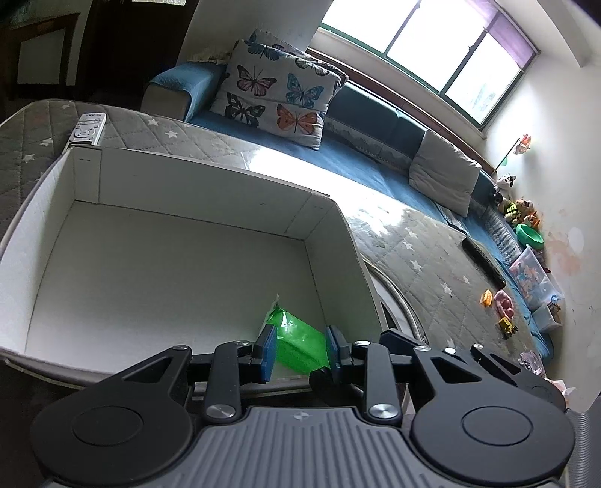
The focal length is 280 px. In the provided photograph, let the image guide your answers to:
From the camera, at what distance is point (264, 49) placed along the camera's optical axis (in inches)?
43.78

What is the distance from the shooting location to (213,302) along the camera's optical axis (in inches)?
8.92

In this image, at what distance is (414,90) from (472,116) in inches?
33.22

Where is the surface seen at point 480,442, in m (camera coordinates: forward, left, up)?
(0.043, -0.039, -0.040)

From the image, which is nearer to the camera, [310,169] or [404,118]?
[310,169]

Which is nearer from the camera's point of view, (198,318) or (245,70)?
(198,318)

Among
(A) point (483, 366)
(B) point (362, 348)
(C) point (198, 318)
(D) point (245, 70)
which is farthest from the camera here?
(D) point (245, 70)

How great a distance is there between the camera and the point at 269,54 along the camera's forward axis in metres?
1.128

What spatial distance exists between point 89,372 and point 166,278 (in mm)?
128

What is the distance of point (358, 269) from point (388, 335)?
0.074 m

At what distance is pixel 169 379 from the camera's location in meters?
0.070

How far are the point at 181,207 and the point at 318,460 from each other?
26.1 centimetres

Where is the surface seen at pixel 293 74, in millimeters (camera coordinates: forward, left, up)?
(1197, 47, 975)

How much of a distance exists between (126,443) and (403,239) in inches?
18.68

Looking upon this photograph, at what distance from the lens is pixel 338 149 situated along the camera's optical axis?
1524 millimetres

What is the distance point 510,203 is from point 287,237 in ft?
7.970

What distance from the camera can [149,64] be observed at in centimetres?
136.0

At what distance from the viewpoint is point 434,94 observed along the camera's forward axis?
2002 mm

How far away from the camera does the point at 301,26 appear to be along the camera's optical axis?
1.245m

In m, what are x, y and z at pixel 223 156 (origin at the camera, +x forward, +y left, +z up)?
(0.384, 0.118, 0.160)

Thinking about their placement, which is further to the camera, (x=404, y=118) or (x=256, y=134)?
(x=404, y=118)

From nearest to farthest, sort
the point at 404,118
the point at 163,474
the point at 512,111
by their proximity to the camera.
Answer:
the point at 163,474 → the point at 404,118 → the point at 512,111

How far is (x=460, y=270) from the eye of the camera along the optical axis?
1.629ft
